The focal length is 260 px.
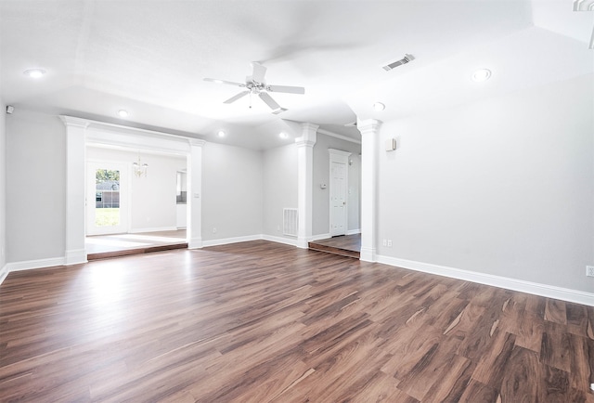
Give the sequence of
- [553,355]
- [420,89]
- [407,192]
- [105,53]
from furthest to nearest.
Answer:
[407,192] > [420,89] > [105,53] > [553,355]

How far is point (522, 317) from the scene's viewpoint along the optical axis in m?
2.63

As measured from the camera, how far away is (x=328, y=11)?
2295 millimetres

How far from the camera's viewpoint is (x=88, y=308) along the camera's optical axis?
9.18 feet

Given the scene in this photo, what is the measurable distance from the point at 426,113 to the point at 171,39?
3.73 meters

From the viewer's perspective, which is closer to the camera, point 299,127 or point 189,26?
point 189,26

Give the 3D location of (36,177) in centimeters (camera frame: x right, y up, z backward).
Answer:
(-427, 39, -430)

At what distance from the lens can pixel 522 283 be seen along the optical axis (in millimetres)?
3352

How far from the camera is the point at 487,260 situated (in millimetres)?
3646

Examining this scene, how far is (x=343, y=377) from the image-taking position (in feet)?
5.70

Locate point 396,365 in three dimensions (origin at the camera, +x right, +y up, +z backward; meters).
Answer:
(0.71, -1.17, -1.87)

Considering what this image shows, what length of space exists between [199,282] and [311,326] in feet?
6.42

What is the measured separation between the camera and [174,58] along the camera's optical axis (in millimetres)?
3078

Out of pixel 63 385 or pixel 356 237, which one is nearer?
pixel 63 385

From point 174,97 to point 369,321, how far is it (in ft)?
14.3

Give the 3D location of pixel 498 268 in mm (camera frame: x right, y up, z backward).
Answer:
(2735, -912, -3551)

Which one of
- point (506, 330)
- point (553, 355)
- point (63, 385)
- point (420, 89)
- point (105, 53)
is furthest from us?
point (420, 89)

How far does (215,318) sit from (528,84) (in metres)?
4.59

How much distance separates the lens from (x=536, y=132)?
3281 mm

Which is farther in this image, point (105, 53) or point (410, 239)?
point (410, 239)

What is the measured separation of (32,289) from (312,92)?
15.3 ft

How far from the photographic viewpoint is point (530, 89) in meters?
3.33

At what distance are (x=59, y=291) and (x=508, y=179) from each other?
596 cm
